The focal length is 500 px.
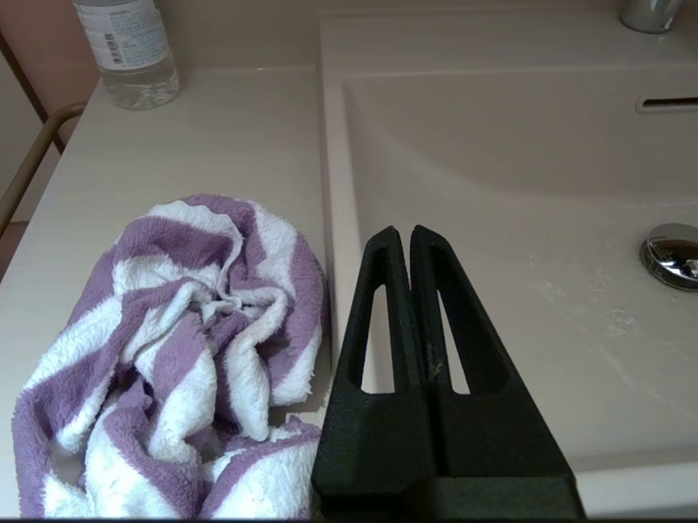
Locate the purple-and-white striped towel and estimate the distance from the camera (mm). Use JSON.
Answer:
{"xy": [177, 351], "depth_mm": 228}

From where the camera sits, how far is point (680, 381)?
13.41 inches

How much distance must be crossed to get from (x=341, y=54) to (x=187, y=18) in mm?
175

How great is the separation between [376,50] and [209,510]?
0.396 meters

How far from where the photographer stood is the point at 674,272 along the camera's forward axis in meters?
0.396

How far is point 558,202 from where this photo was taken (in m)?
0.465

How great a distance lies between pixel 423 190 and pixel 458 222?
0.044 meters

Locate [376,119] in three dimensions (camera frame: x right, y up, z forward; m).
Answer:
(0.024, 0.125, 0.440)

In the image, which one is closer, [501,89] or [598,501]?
[598,501]

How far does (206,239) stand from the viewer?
0.303m

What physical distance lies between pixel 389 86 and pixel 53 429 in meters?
0.348

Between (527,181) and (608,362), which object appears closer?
(608,362)

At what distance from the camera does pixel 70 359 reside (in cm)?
23.4

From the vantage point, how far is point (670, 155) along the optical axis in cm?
45.3

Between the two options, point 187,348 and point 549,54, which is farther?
point 549,54

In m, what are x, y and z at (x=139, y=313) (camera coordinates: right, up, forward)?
(-0.103, -0.026, 0.248)

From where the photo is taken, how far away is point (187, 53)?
1.743 ft

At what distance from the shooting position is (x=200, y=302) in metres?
0.262
